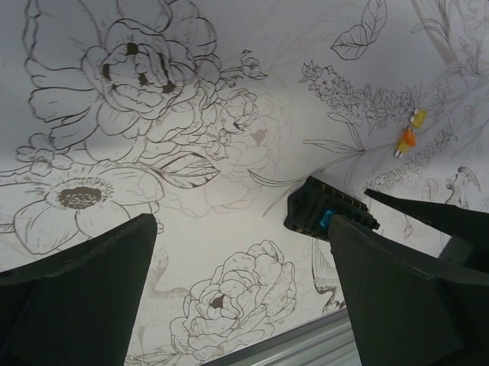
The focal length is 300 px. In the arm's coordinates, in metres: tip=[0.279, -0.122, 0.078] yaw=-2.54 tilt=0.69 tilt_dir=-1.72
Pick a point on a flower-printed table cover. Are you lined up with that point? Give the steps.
Flower-printed table cover: at (187, 112)
Where the gripper would land if lowered straight down: (183, 174)
Offset right in the picture ≈ 0.006 m
Offset up in the picture ≈ 0.042 m
Picture right, in the arm's axes = (cos(yaw), sin(yaw)) = (cos(-2.54), sin(-2.54)) = (-0.824, -0.566)
Picture up, in the arm's axes = (-sin(yaw), cos(yaw)) = (0.566, -0.824)
Move = offset right × picture right + offset up × picture up = 0.006 × (-0.824, -0.566) + 0.042 × (0.566, -0.824) = (0.019, -0.038) m
Target = tip + move = (0.279, -0.122) + (0.019, -0.038) = (0.298, -0.160) m
Length of the move = √(0.019² + (-0.038)²) = 0.042 m
Lined up (within 0.02 m)? 0.042 ≥ 0.02, so no
